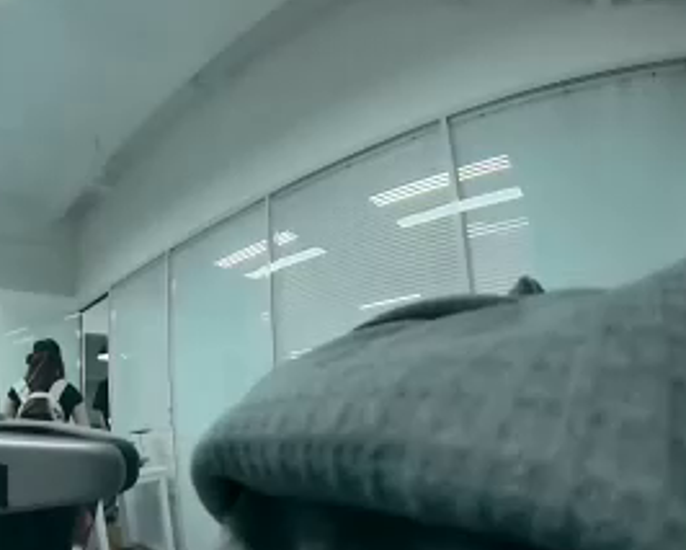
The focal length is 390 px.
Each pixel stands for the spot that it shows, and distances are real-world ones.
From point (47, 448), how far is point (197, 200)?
113.03 inches

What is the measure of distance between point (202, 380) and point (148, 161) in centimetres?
218.9

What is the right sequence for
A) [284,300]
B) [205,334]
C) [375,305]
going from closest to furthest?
[375,305] < [284,300] < [205,334]

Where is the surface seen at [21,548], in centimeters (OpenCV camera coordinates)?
(-17.9, 13.3, 14.1)

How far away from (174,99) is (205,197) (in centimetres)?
95.3

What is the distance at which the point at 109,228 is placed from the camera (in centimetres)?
370.0

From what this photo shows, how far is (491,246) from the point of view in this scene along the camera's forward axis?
1555 millimetres

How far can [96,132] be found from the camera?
9.808 feet

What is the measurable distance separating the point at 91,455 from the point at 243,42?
3.027 meters

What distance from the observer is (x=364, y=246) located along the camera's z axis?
1.884 metres

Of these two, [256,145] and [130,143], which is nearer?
[256,145]

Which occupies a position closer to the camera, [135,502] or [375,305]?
[375,305]

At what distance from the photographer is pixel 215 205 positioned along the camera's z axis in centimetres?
264.5

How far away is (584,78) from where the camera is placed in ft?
4.806

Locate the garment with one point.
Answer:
(483, 504)

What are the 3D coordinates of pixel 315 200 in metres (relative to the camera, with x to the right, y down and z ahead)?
(-0.144, -0.402, 2.141)

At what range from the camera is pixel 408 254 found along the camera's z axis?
174.2 cm

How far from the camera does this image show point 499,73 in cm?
168.3
